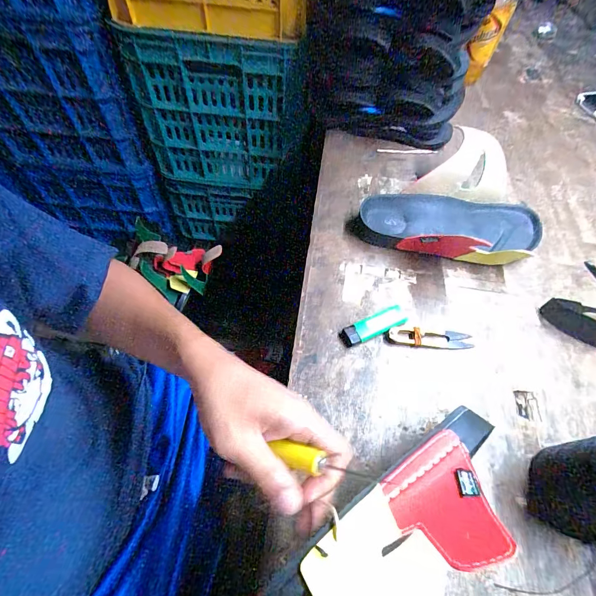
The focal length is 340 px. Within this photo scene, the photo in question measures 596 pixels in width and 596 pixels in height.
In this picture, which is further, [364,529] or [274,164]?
[274,164]

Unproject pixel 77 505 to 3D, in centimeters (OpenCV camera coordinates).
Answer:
(-23.8, 22.4, 36.9)

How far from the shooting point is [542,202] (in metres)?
0.53

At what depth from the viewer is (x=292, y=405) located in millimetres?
249

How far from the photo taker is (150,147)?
72.7cm

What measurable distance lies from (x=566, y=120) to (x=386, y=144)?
14.28 inches

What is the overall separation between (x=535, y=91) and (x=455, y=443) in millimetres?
766

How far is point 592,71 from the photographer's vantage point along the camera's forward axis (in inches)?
28.23

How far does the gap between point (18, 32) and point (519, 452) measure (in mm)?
913

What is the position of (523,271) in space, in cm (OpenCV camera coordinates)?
(30.5, -3.6, 46.2)

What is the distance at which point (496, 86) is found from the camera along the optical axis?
26.94 inches

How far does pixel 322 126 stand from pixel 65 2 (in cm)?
43.9

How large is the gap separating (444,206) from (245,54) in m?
0.41

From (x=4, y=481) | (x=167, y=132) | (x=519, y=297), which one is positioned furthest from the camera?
(x=167, y=132)

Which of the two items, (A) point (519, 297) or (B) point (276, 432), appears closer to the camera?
(B) point (276, 432)

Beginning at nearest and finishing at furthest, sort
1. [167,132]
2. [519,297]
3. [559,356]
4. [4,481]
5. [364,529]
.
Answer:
[364,529]
[4,481]
[559,356]
[519,297]
[167,132]

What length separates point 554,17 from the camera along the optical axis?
82.7cm

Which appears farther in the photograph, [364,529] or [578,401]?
[578,401]

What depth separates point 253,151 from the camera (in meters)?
0.74

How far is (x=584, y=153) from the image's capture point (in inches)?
23.21

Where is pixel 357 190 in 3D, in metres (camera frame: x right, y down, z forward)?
(0.092, -0.167, 0.530)

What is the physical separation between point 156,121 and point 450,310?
653mm

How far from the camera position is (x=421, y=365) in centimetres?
38.4
